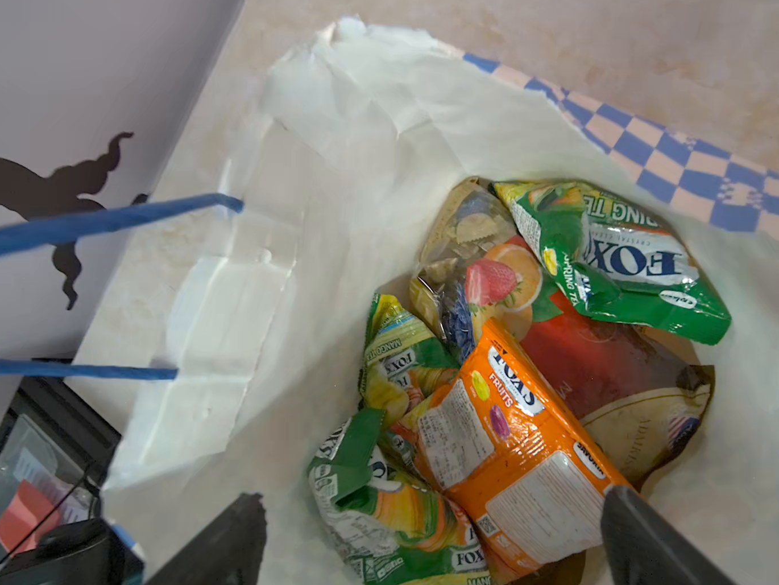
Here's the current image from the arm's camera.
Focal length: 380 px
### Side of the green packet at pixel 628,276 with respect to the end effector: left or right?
Right.

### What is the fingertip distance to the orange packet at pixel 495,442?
14.3 centimetres.

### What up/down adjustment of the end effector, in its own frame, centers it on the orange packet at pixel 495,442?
8.9 centimetres down.

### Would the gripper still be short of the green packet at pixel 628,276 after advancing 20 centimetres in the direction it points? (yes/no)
No.

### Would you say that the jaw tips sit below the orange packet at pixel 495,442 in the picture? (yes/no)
Yes.

